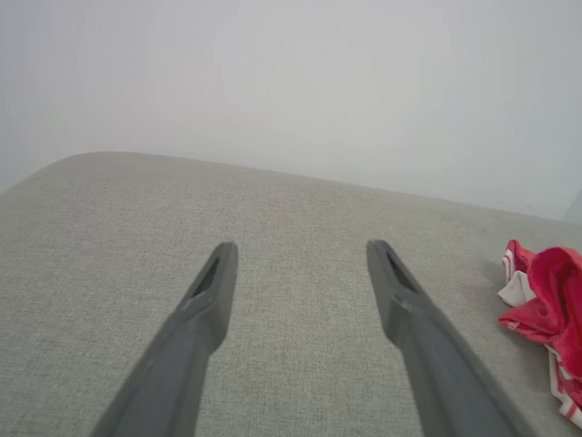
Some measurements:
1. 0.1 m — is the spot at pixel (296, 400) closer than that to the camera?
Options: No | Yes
No
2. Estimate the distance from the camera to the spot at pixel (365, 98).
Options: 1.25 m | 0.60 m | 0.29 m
0.60 m
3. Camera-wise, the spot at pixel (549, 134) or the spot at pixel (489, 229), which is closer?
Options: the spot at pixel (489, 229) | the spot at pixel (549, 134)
the spot at pixel (489, 229)
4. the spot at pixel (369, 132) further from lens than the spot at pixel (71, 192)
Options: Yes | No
Yes
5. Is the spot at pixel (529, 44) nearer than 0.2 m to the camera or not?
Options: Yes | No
No
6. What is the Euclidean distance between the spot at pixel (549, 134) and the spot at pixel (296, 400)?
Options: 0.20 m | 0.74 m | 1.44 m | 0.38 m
0.74 m
